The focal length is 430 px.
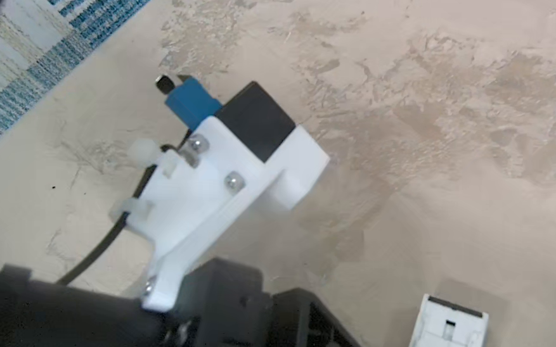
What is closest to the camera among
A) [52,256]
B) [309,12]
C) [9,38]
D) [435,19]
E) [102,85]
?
[435,19]

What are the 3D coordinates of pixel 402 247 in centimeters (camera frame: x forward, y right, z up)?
(22.1, 6.7, -3.7)

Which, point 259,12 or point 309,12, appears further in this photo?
point 259,12

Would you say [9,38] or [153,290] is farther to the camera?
[9,38]

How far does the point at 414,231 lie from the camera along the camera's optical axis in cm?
22.3

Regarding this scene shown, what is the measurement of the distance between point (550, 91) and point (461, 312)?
13.8cm

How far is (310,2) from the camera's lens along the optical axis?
1.204ft

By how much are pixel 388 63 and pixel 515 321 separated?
18.3 centimetres

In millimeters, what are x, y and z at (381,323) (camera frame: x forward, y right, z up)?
(207, 52, -70)

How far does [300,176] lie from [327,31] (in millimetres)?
195

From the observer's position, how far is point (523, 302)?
0.179 meters

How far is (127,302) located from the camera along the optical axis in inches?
5.18

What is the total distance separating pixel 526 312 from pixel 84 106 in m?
0.378

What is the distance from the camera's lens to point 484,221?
0.207 m

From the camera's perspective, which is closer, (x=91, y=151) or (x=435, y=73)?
(x=435, y=73)

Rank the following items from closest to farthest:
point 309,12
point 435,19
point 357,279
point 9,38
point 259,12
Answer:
point 357,279 < point 435,19 < point 309,12 < point 259,12 < point 9,38

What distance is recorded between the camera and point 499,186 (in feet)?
0.696

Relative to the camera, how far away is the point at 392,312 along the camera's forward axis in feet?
0.681

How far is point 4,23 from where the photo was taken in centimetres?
49.1

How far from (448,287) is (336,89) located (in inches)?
6.11

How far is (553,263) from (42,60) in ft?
1.709

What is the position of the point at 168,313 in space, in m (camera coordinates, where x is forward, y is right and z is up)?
(0.133, -0.028, -0.037)

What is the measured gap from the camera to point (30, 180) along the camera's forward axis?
0.393m
